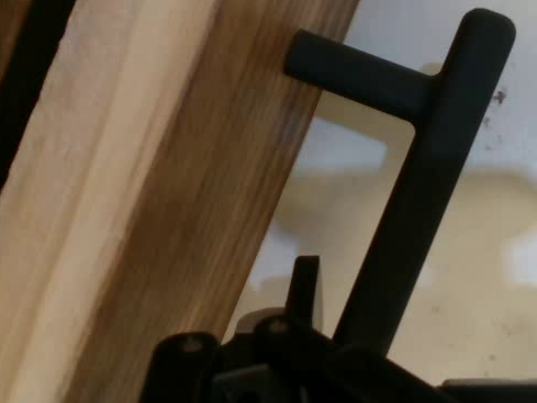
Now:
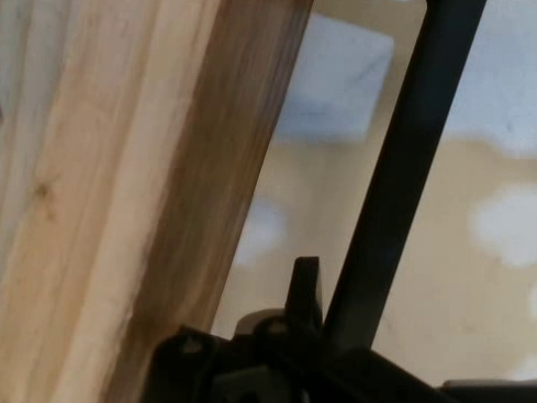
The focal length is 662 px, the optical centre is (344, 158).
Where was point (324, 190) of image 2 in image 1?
out of view
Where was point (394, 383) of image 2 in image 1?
on the gripper
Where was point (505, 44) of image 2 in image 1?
out of view
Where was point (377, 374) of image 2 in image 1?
on the gripper
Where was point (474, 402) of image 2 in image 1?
on the gripper
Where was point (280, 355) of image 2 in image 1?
on the gripper
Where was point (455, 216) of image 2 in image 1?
out of view
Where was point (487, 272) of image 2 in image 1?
out of view
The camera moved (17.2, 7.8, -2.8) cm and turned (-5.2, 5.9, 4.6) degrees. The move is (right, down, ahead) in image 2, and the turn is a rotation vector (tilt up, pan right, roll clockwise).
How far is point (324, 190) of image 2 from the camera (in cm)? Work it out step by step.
In image 1: out of view, so can't triangulate
Estimated depth ≈ 25.7 cm
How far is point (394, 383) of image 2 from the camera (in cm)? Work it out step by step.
In image 1: it moves with the camera, so can't triangulate
Estimated depth ≈ 10.3 cm
